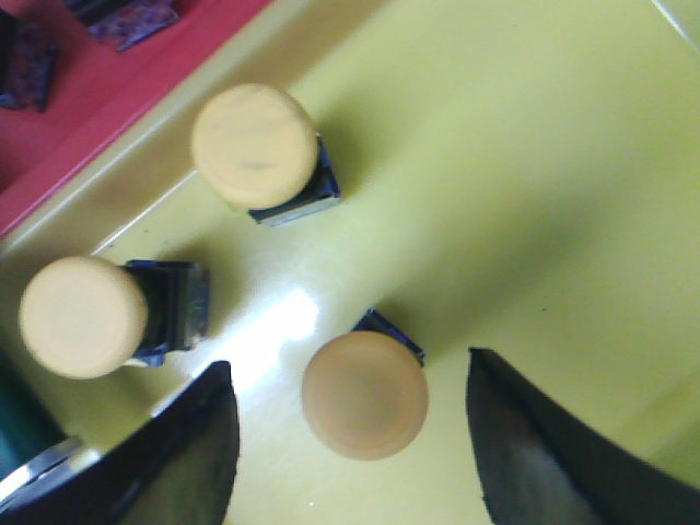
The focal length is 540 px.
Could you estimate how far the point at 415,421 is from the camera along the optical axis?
0.511ft

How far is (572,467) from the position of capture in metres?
0.071

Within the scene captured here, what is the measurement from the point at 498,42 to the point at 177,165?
0.148 metres

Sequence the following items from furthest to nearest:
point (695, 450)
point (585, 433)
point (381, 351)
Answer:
point (695, 450) > point (381, 351) > point (585, 433)

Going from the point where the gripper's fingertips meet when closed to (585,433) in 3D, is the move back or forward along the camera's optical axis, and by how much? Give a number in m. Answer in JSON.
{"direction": "back", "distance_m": 0.036}

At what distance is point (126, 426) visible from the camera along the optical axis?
0.231 metres

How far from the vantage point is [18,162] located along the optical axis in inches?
9.74

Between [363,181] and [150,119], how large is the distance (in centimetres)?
9.0

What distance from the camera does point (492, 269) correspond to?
9.05 inches

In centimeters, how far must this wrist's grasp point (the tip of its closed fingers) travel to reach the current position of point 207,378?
3.3

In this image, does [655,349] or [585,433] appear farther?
[655,349]

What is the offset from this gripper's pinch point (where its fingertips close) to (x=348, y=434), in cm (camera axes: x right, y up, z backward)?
(-0.2, -2.2, -4.1)

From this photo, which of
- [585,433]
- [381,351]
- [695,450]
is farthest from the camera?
[695,450]

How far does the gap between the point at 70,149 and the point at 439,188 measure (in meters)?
0.152

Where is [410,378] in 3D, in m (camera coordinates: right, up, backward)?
(0.019, -0.038, -0.157)

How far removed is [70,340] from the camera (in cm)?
16.4

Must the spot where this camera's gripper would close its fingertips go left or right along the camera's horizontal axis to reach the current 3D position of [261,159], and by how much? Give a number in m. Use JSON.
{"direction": "left", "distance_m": 0.028}

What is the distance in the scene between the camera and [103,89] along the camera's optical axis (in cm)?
24.5

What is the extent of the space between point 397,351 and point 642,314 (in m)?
0.124

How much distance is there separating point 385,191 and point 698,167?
0.128 metres

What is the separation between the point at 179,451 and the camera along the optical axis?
80 mm

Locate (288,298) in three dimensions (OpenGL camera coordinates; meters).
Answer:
(-0.026, -0.021, -0.237)

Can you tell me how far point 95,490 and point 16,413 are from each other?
0.453 ft

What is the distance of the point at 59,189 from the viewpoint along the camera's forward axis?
0.216 metres

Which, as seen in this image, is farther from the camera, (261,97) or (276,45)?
(276,45)

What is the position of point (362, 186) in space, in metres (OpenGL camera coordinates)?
(0.007, 0.028, -0.237)

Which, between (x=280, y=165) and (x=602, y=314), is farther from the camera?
(x=602, y=314)
